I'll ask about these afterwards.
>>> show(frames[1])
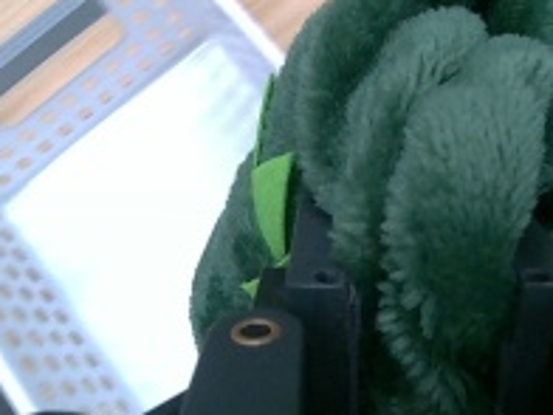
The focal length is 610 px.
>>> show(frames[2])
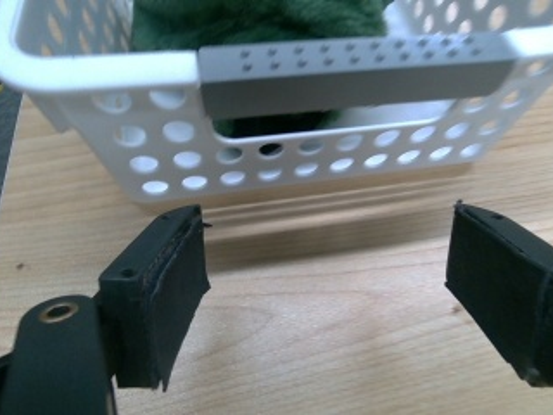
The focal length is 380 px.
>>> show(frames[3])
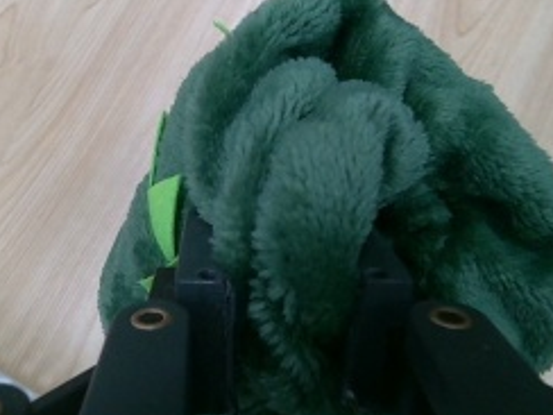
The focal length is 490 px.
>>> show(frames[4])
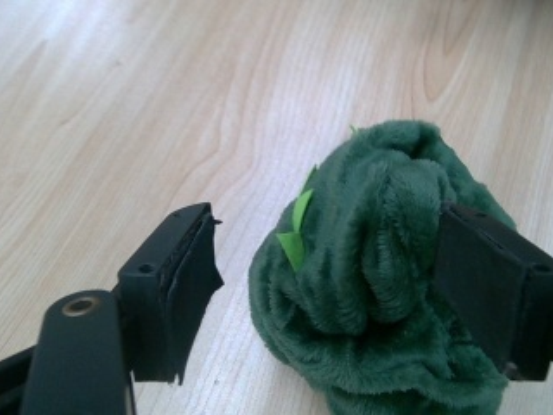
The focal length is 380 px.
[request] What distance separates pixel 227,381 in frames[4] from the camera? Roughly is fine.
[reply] Approx. 20cm
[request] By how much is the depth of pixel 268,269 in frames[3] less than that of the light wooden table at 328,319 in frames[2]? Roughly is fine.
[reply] 6cm
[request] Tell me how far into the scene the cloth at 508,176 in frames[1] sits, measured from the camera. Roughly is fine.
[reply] Approx. 7cm
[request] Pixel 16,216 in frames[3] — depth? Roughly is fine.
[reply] Approx. 29cm
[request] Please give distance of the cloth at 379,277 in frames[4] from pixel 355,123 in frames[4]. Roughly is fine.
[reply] Approx. 14cm
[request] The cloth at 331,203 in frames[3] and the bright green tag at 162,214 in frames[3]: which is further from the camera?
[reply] The bright green tag
